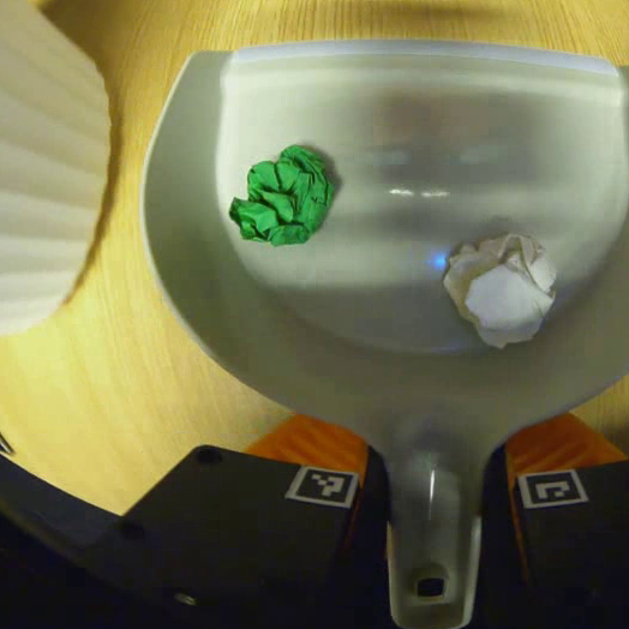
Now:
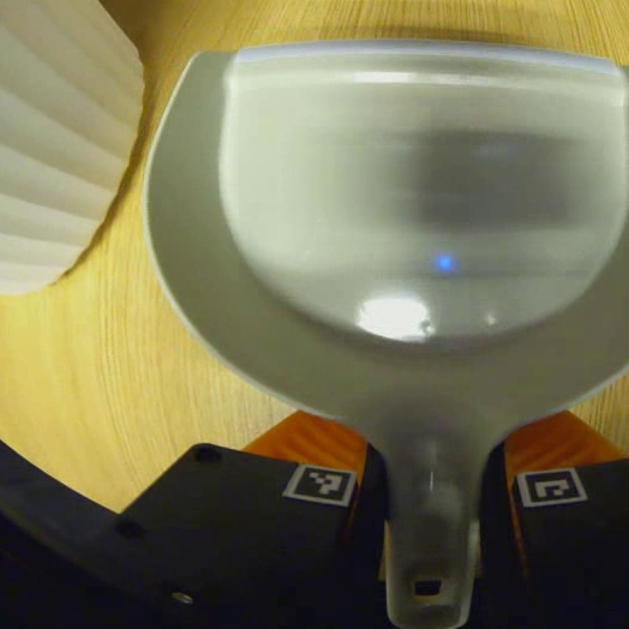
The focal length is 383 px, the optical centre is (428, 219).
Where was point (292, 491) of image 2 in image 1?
on the gripper
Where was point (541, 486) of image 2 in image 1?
on the gripper
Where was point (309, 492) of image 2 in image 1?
on the gripper
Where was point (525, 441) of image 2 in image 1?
on the gripper
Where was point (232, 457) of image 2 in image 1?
on the gripper
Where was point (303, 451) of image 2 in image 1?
on the gripper
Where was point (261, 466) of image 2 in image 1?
on the gripper
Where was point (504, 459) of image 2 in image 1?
on the gripper
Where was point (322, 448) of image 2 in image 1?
on the gripper
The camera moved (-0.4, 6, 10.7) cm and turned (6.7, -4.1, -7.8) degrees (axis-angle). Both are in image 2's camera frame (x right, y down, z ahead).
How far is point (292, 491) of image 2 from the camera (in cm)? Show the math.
In image 1: it moves with the camera, so can't triangulate
Estimated depth ≈ 5.9 cm
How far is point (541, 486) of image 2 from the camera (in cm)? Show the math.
In image 1: it moves with the camera, so can't triangulate
Estimated depth ≈ 6.2 cm
